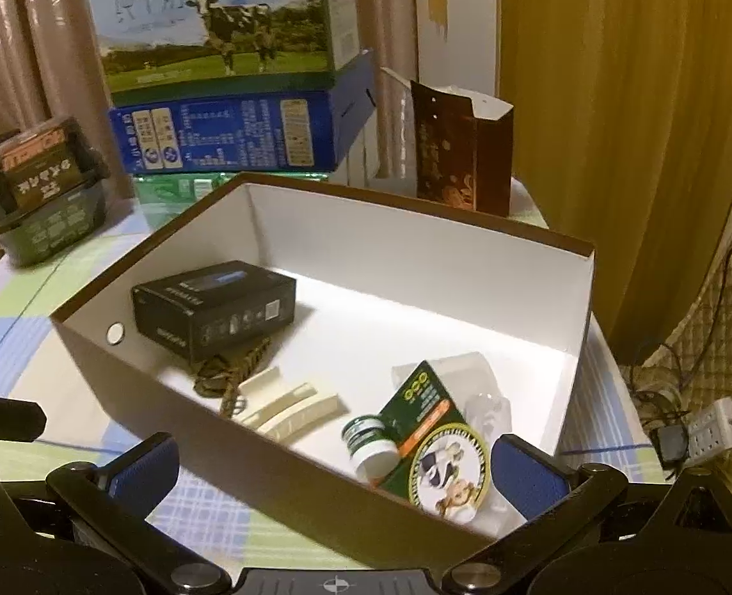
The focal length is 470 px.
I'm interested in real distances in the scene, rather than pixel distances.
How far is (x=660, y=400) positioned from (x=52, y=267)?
962 millimetres

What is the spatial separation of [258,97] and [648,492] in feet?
1.531

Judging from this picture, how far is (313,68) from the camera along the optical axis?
0.411 meters

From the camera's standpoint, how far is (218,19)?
1.276 feet

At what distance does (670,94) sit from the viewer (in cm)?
57.7

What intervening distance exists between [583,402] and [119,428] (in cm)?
39.1

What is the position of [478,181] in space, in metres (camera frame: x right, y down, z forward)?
(0.126, -0.130, 0.513)

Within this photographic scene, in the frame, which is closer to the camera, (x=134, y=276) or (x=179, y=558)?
(x=179, y=558)

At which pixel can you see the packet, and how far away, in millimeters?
[423, 437], 294 millimeters

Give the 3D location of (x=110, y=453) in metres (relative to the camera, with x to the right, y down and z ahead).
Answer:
(-0.211, 0.128, 0.340)

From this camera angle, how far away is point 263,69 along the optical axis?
420 millimetres

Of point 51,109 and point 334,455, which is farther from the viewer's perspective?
point 51,109

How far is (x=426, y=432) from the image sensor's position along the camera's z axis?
293mm

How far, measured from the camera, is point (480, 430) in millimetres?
274

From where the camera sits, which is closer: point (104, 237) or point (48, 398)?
point (48, 398)

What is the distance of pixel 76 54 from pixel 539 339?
154.8 cm

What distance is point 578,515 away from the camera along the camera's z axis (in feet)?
0.229

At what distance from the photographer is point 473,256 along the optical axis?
0.389 meters
